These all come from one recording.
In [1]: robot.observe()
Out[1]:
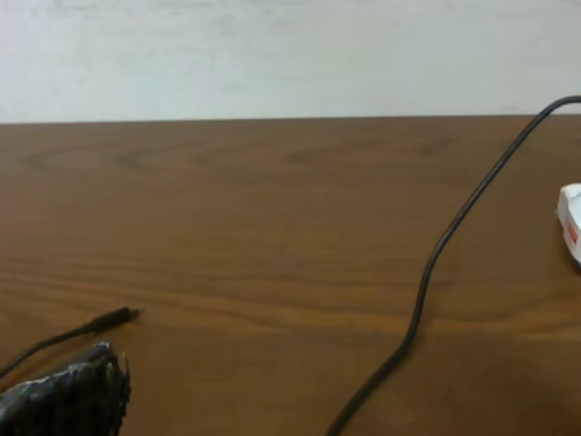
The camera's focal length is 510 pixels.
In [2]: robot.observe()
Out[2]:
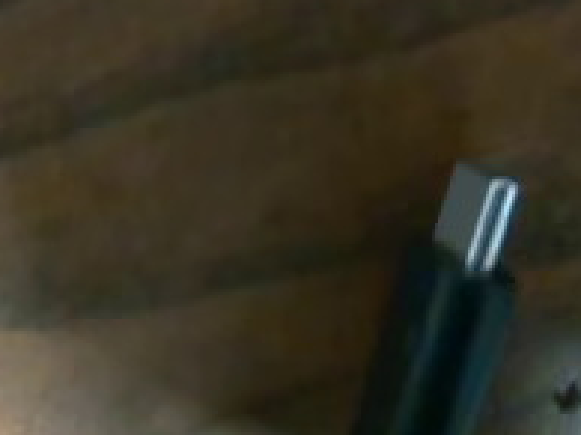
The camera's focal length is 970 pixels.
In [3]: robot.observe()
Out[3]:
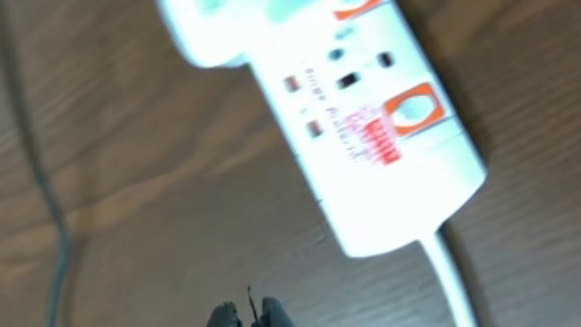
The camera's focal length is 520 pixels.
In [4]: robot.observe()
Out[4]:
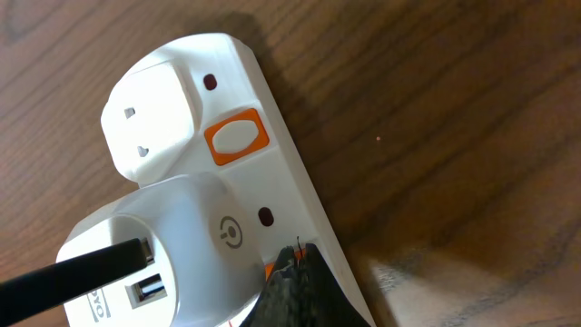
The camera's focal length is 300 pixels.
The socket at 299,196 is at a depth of 10.6 cm.
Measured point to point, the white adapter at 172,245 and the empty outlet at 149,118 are 6.4 cm apart.
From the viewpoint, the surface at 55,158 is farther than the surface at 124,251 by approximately 12.5 cm.
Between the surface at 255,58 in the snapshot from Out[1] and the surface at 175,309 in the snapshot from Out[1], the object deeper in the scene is the surface at 255,58 in the snapshot from Out[1].
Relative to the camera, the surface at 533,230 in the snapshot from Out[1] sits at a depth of 37.9 cm.
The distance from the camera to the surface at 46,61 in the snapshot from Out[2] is 8.5 cm.
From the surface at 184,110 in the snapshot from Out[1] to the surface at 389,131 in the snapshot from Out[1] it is 26.3 cm.
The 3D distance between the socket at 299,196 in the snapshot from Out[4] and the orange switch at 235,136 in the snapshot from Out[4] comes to 3.3 cm.
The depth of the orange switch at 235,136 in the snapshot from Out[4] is 11.0 cm.
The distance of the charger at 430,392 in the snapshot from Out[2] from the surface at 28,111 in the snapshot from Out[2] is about 4.3 cm.
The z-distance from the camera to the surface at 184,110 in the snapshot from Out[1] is 65.8 cm.
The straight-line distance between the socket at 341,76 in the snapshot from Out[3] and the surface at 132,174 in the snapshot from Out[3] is 14.1 cm.
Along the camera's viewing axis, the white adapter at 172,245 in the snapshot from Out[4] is 7.7 cm out.
